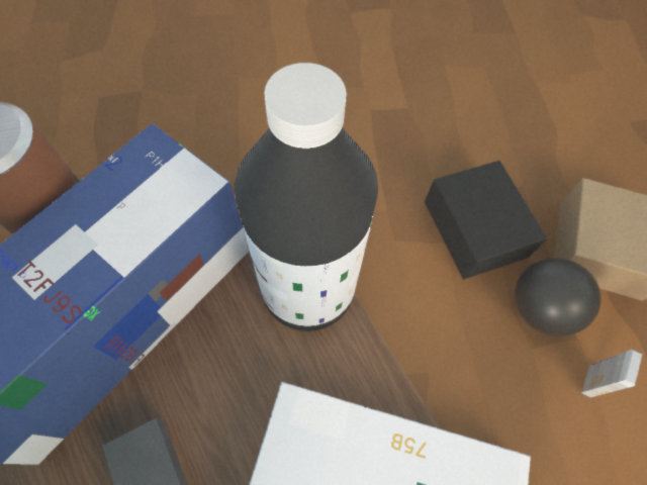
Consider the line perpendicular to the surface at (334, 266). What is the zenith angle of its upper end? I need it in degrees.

around 90 degrees

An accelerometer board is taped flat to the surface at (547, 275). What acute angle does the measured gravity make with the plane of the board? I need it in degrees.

around 52 degrees

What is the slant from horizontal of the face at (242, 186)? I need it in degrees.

around 62 degrees

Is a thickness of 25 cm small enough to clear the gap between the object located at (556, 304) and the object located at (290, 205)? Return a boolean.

false

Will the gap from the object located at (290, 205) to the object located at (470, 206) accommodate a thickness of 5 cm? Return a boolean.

true

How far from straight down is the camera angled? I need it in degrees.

around 25 degrees

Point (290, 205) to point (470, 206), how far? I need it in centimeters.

around 19 cm

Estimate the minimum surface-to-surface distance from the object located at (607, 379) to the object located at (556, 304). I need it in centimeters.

around 2 cm

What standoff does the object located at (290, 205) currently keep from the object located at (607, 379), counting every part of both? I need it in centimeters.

around 17 cm

